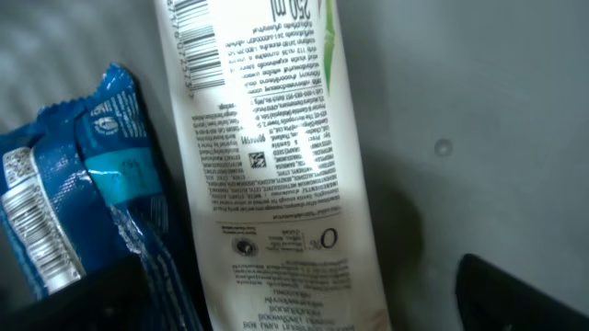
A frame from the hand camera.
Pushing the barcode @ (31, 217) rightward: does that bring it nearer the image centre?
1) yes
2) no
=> 1
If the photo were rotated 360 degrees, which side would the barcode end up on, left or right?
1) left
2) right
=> 1
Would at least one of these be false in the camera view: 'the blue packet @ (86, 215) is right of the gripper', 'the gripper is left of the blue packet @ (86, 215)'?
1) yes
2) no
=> 1
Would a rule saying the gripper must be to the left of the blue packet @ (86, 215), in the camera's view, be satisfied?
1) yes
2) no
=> 2
